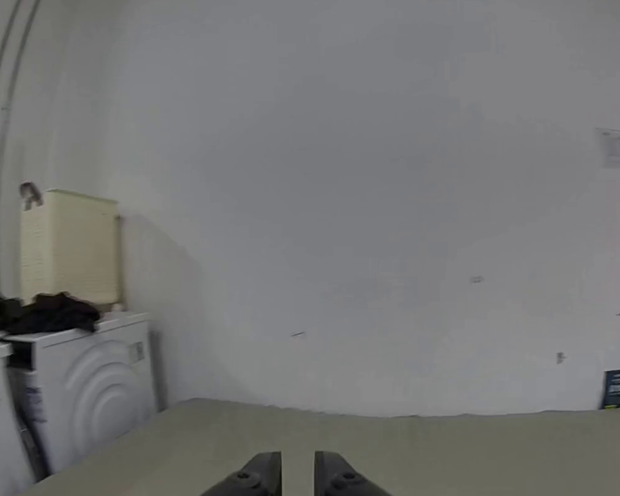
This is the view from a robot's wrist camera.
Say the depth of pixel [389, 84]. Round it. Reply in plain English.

1.3 m from the camera.

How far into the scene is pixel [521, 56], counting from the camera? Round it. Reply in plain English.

1.1 m.

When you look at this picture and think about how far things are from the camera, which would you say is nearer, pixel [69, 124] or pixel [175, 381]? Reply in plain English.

Pixel [175, 381] is in front.

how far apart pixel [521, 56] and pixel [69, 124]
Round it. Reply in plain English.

Around 2.3 m, point to point.

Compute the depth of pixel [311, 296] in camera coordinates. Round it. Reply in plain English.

Depth: 1.3 m.

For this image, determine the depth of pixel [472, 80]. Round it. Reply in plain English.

Close to 1.2 m.

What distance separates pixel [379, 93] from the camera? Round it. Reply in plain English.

Pixel [379, 93] sits about 1.3 m away.

